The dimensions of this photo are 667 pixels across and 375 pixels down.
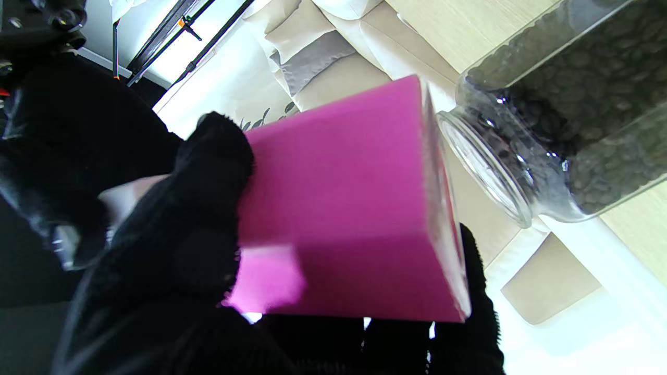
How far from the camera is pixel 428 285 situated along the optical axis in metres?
0.07

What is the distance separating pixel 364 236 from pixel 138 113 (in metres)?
0.19

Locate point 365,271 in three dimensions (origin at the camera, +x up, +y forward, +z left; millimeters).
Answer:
(-21, 76, -11)

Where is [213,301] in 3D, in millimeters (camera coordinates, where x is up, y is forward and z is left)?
(-22, 58, 22)

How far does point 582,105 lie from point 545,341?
42.6 cm

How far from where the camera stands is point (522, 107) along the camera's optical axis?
0.14m

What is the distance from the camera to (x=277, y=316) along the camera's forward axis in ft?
0.34

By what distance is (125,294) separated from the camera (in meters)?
0.05

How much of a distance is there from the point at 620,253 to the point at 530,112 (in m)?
0.43

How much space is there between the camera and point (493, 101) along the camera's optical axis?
0.15 metres

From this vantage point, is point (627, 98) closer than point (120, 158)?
Yes

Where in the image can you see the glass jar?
(567, 103)

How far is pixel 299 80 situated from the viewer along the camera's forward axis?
76.4cm

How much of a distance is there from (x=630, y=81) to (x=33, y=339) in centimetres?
221.7

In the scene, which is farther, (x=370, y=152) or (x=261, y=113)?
(x=261, y=113)

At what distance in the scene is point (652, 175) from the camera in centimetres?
13.8

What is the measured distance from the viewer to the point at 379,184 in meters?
0.07

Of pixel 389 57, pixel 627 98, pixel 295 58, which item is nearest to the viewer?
pixel 627 98
